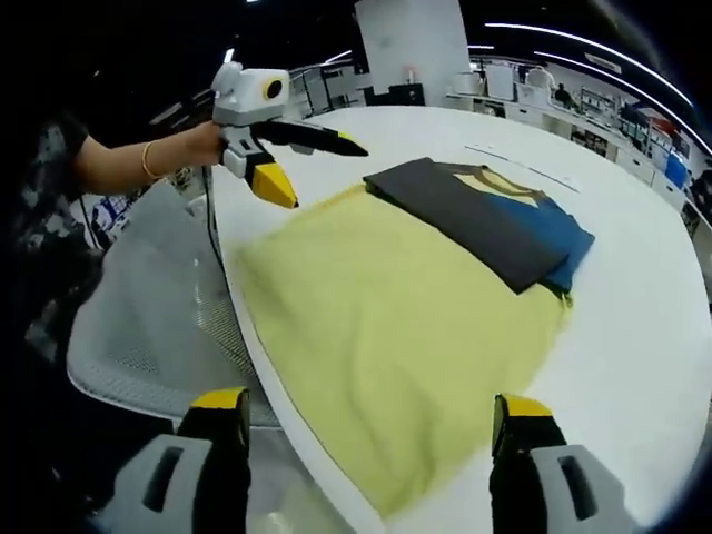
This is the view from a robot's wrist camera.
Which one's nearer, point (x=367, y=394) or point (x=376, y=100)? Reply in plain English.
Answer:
Point (x=367, y=394), I think.
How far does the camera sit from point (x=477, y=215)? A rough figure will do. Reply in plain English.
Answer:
Roughly 26 centimetres from the viewpoint.
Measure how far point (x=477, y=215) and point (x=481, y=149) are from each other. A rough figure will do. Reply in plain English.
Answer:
Somewhere around 32 centimetres.
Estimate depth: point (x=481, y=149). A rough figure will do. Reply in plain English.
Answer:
44 centimetres, roughly.
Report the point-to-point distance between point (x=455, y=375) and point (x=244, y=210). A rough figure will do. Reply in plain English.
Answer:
Approximately 48 centimetres.
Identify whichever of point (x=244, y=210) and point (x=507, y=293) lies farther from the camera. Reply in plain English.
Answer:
Probably point (x=244, y=210).
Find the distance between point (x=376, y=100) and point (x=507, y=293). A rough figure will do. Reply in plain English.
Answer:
Straight line: 324 centimetres.
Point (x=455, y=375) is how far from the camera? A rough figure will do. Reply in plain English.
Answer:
The camera is 15 centimetres from point (x=455, y=375).
